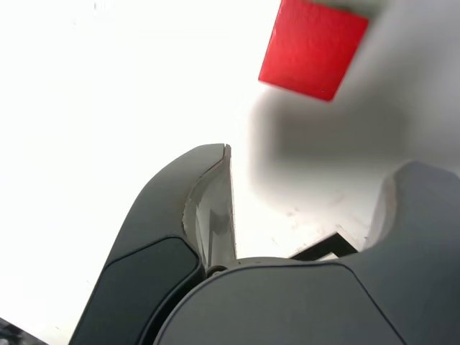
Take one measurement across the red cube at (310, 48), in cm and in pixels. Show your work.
True size: about 4.0 cm
Edges: (272, 37), (351, 60)
Size in the image = sqrt((351 - 272)^2 + (60 - 37)^2) = 82 px
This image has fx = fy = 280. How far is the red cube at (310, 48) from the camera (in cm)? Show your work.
Distance from the camera = focal length * true size / size in the image = 280 * 4.0 / 82 = 13.7 cm
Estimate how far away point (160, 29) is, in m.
0.179
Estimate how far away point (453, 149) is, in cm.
18.2
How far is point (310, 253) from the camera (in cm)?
25.7
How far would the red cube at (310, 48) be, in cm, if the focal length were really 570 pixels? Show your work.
Distance from the camera = focal length * true size / size in the image = 570 * 4.0 / 82 = 27.8 cm
